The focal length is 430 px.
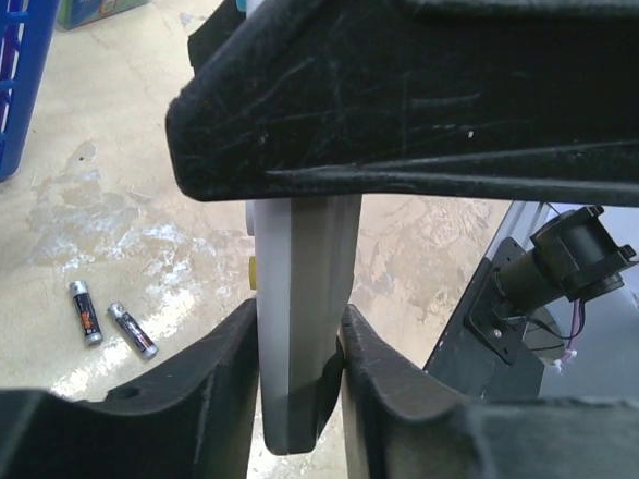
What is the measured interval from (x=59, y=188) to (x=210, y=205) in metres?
0.11

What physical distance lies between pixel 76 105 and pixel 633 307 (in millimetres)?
826

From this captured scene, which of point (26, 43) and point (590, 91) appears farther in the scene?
point (26, 43)

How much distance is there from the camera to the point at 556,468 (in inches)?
1.17

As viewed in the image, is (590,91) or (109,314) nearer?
(590,91)

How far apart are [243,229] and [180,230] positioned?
0.06 meters

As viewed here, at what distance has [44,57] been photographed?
0.22 metres

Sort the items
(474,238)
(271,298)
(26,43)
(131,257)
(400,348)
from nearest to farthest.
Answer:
1. (271,298)
2. (26,43)
3. (131,257)
4. (400,348)
5. (474,238)

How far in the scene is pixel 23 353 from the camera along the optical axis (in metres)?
0.25

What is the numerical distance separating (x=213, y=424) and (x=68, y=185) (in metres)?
0.30

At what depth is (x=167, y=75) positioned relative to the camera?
0.43m

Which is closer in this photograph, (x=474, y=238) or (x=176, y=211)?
(x=176, y=211)

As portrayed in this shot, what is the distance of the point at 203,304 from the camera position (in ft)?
1.05

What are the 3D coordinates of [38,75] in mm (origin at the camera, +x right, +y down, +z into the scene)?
(-152, -89, 229)

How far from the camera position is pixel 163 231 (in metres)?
0.34

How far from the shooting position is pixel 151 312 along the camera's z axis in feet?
0.97

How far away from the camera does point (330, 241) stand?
0.08 m

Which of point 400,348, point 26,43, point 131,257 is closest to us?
point 26,43

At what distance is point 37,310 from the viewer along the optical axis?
26.1 centimetres

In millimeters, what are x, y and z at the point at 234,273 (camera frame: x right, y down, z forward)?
(-69, 28, 347)

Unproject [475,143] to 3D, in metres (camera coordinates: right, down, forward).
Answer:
(0.021, -0.013, 0.058)

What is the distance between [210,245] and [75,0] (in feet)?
0.81

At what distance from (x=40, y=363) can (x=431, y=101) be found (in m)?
0.28
